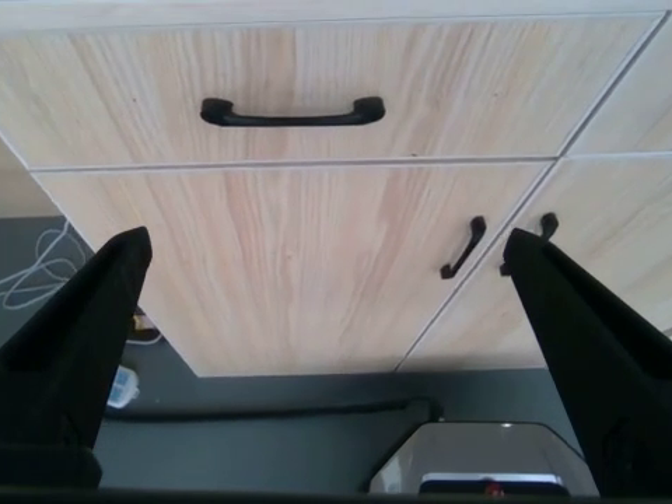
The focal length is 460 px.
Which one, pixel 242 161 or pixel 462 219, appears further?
pixel 462 219

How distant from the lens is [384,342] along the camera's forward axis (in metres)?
0.792

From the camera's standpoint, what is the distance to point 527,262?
4.94 inches

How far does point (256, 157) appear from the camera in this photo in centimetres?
35.4

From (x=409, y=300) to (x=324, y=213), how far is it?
0.827ft

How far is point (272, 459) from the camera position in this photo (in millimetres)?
907

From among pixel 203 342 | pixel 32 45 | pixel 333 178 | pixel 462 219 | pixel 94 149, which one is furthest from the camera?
pixel 203 342

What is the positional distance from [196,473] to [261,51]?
851 mm

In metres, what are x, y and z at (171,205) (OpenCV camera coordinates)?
(-0.144, -0.041, 0.399)

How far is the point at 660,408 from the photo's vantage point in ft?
0.261

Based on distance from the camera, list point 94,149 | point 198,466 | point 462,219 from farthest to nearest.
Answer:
point 198,466 → point 462,219 → point 94,149

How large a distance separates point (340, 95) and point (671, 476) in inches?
10.73

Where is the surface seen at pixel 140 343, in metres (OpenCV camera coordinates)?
(-0.425, 0.199, 0.983)

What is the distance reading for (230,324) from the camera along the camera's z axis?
0.663 metres

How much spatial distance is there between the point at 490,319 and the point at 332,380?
0.390 meters

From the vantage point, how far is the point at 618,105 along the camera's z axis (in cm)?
34.0

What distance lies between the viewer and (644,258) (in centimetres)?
57.1

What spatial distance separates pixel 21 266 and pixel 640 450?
1.222 metres

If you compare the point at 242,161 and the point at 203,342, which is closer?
the point at 242,161

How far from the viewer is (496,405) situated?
3.316 ft

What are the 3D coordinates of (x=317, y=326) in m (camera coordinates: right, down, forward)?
(-0.029, 0.112, 0.702)

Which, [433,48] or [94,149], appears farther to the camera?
[94,149]
